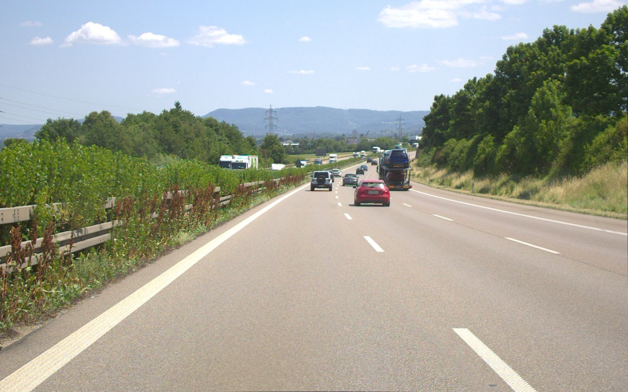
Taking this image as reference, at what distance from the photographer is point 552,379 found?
853 cm

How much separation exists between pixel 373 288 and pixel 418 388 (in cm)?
720

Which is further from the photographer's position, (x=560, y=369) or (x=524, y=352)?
(x=524, y=352)

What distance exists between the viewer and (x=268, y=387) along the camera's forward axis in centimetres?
814

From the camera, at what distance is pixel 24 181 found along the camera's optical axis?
13.6 m

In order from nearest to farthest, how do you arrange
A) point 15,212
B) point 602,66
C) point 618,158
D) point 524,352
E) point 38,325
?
point 524,352 → point 38,325 → point 15,212 → point 618,158 → point 602,66

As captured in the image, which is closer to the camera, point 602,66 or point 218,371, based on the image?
point 218,371

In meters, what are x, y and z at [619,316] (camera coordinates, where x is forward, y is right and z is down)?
(12.75, 3.50, 1.41)

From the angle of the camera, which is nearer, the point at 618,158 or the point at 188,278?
the point at 188,278

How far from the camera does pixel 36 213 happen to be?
14.2m

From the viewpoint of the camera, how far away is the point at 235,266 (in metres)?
18.9

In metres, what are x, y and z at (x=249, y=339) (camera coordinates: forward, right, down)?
(10.52, -0.58, 1.38)

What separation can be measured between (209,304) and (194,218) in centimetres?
1355

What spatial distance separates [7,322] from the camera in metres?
10.6

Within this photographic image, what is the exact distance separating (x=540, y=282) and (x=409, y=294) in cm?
296

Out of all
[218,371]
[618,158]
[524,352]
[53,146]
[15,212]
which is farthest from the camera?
[618,158]

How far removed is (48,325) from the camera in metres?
11.3

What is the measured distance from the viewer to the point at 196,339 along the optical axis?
416 inches

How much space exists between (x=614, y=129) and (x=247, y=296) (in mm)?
66924

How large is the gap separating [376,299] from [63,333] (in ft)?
15.2

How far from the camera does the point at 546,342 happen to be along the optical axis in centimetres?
1046

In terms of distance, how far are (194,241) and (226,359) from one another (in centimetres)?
1544

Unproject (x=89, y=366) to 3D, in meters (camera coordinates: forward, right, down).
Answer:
(9.06, -1.80, 1.40)
